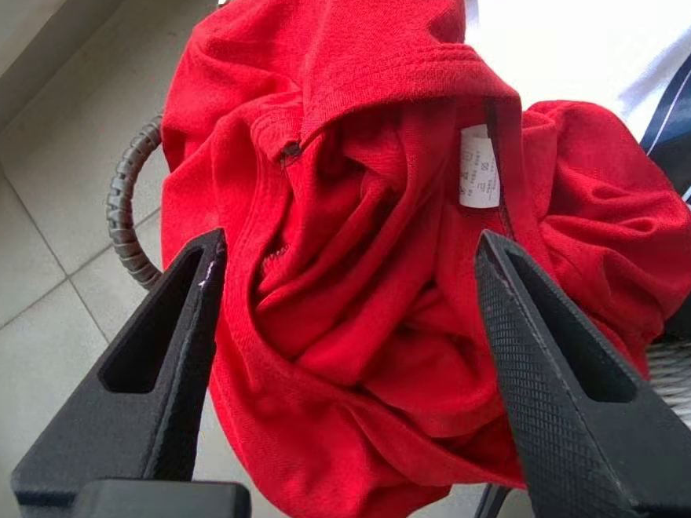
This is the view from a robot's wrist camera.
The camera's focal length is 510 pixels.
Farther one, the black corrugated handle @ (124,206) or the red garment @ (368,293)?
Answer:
the black corrugated handle
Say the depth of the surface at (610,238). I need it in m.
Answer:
0.197 m
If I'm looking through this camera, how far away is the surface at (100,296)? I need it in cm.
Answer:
77.4 cm
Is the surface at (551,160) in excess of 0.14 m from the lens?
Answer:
yes
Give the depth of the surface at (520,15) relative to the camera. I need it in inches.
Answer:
9.3 in
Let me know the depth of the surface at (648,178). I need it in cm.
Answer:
20.9 cm
